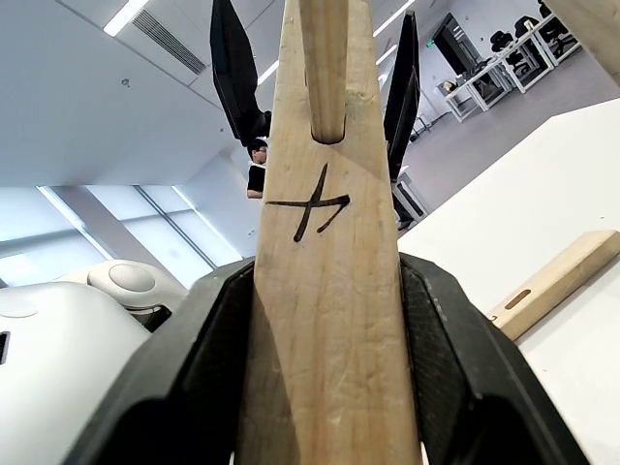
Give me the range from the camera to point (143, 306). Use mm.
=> 265 mm.
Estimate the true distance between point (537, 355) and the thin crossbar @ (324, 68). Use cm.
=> 30.3 cm.
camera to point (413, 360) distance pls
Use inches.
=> 2.8 in.
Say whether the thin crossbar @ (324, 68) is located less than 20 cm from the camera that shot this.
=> Yes.
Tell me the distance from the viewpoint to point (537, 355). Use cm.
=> 26.5 cm.
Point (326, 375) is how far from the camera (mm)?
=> 71 mm.
